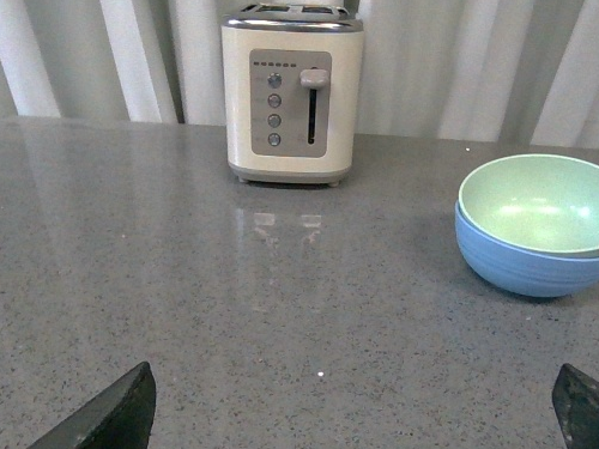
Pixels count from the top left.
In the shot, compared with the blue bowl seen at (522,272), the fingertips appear lower.
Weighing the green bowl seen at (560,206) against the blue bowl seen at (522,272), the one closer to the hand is the blue bowl.
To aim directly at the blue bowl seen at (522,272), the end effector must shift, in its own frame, down.
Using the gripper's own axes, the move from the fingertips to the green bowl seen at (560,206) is 222 mm to the right, 87 mm down and 326 mm forward.
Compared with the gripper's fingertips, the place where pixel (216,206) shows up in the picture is higher.
